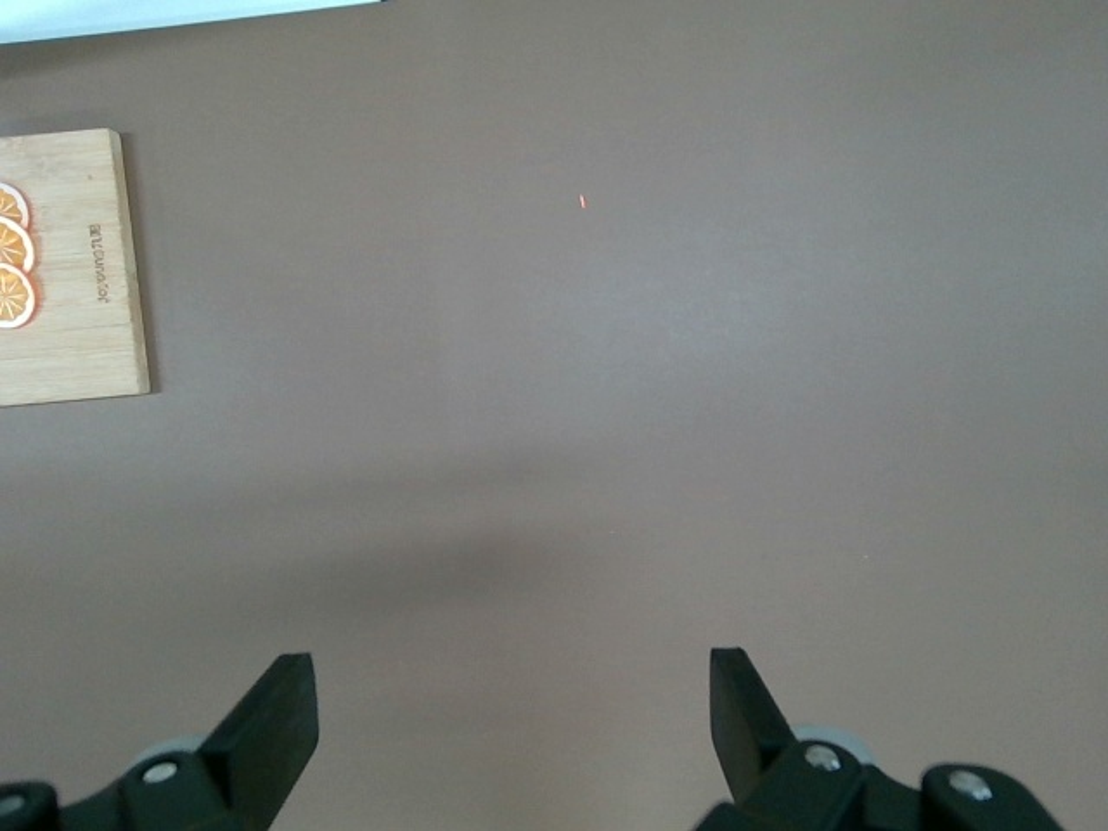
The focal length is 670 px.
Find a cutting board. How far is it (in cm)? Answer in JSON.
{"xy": [78, 350], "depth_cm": 60.2}
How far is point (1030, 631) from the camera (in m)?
0.61
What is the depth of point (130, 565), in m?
0.63
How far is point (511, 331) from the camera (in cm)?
60.7
